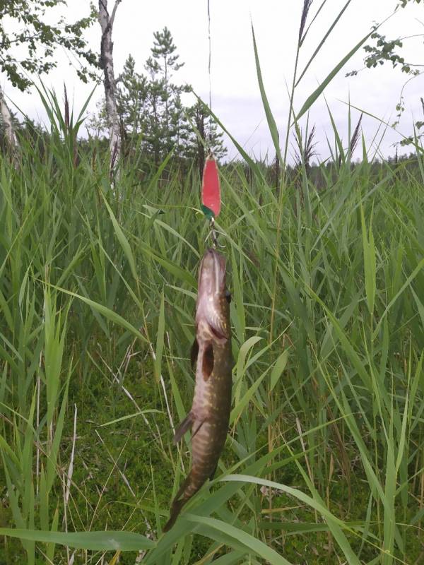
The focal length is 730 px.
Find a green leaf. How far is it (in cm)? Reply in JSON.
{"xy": [330, 78], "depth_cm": 121.9}
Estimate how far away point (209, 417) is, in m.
0.664
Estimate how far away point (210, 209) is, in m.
0.609
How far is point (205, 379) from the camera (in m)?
0.646
